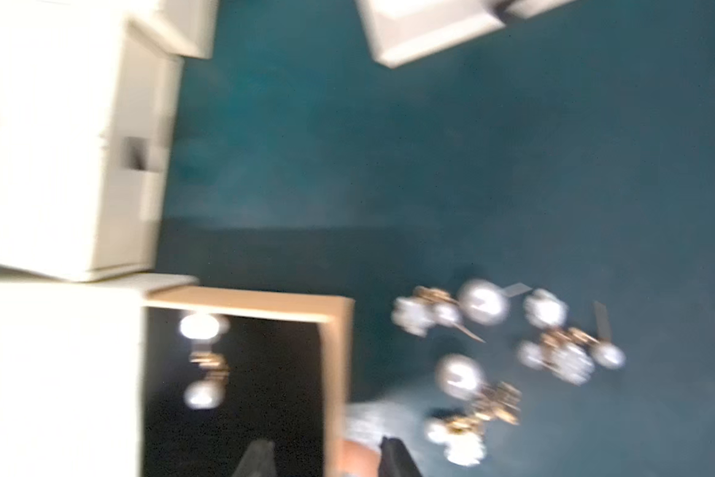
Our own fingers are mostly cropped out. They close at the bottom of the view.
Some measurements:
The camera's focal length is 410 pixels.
The remaining forward travel before the fingers are even with the pearl earring at (558, 353) is 0.05 metres.
The box at (26, 94) lies roughly 0.14 metres from the fingertips.
Measured sideways from the fingers, the position of the pearl earring at (558, 353) is 0.09 metres to the right.
